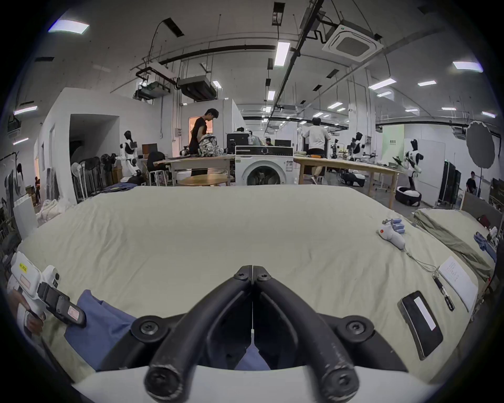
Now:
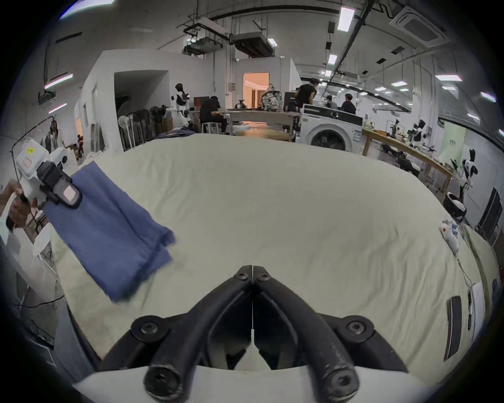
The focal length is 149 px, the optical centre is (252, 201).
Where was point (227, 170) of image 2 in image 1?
[152, 224]
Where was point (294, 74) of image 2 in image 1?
[236, 114]
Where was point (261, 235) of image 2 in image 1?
[167, 280]
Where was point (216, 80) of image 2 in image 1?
[163, 126]
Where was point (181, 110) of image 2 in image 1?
[130, 158]
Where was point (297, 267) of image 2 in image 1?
[193, 304]
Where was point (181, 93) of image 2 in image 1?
[129, 141]
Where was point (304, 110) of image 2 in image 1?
[236, 152]
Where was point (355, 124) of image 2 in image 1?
[286, 156]
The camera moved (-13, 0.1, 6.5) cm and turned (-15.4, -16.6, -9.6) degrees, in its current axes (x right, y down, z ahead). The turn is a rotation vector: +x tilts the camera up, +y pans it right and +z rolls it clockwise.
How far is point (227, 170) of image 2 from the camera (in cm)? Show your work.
In image 1: (152, 224)
Lens distortion: too large to triangulate
Depth: about 47.9 cm
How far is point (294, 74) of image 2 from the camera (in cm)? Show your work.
In image 1: (236, 114)
Lens distortion: too large to triangulate
Depth: about 483.5 cm
